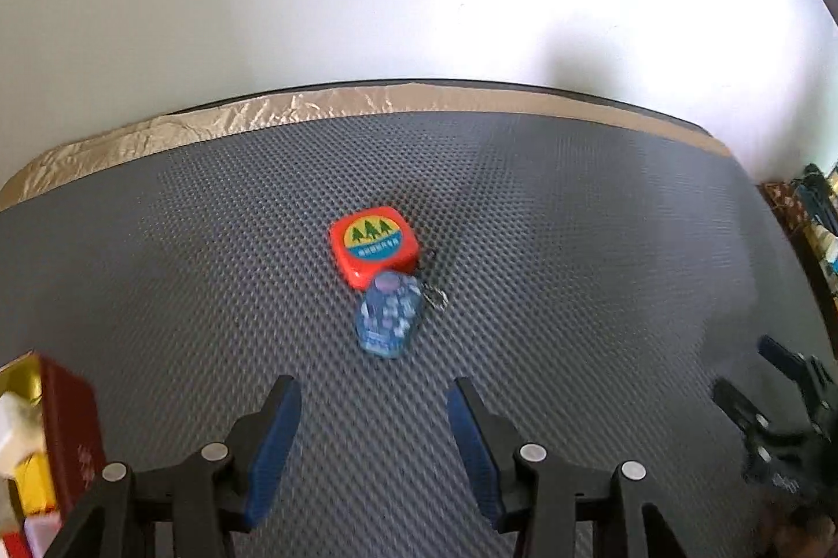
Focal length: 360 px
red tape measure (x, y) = <372, 242>
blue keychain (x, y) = <388, 316>
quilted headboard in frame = no
